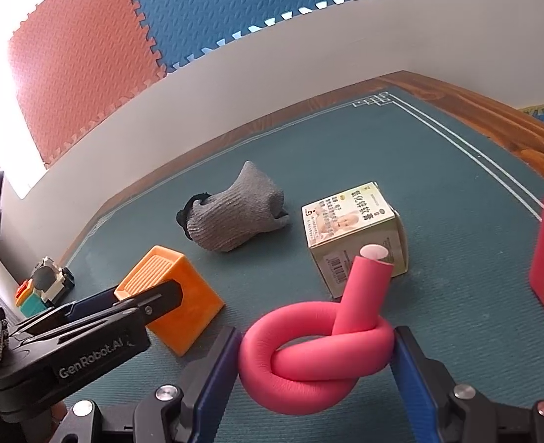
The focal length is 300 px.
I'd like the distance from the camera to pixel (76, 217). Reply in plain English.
Depth: 94.1 cm.
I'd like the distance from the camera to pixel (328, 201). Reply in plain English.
Depth: 18.9 cm.
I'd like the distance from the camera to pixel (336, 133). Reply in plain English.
Depth: 42.0 cm.
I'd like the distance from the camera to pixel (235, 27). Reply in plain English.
Depth: 67.6 cm.
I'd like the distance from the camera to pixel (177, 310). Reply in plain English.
Depth: 19.3 cm.
